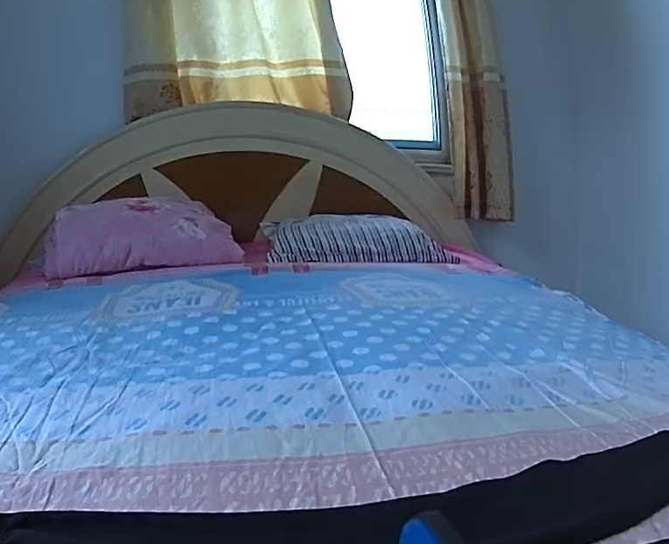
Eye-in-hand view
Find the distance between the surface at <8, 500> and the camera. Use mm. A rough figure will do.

416 millimetres

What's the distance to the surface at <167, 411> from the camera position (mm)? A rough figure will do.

636 millimetres

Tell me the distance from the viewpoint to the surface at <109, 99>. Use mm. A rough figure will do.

1864 millimetres

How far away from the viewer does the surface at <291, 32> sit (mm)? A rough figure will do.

1997 millimetres

